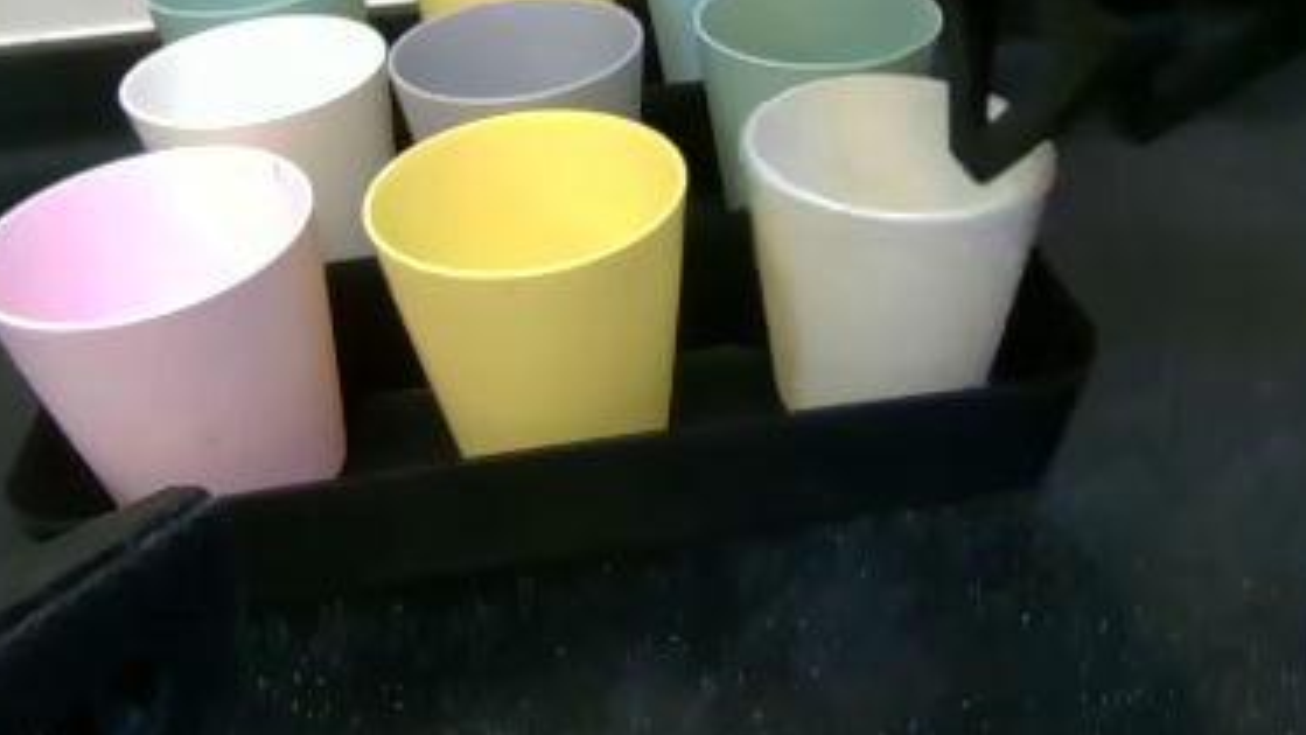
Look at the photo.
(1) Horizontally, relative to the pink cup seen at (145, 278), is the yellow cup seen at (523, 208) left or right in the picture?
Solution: Right.
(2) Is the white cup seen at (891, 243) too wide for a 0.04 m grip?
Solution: Yes.
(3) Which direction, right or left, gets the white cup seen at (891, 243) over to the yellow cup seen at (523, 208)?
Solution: Left.
